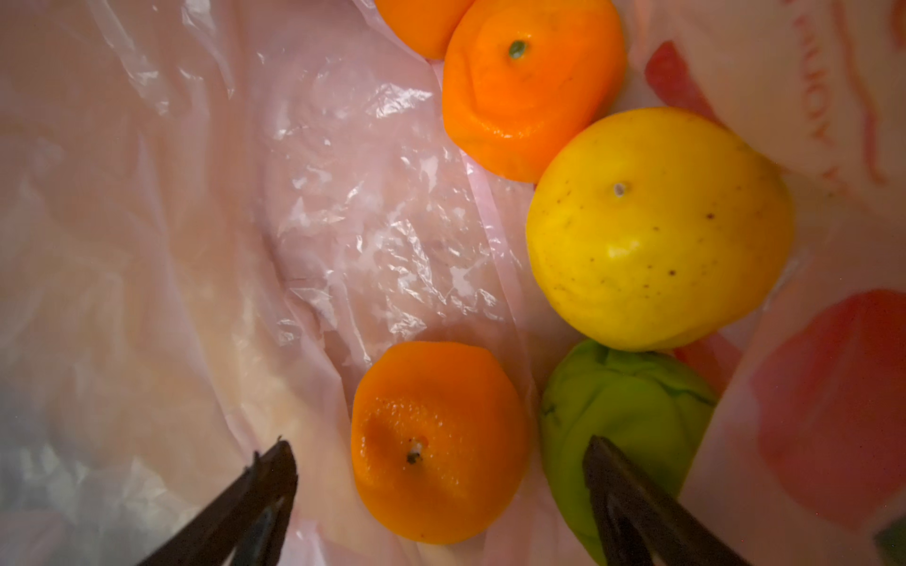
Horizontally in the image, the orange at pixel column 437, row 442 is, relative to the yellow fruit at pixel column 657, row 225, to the left.
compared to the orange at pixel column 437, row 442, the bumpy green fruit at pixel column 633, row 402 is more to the right in this shot.
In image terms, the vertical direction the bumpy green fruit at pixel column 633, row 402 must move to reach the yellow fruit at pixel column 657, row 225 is up.
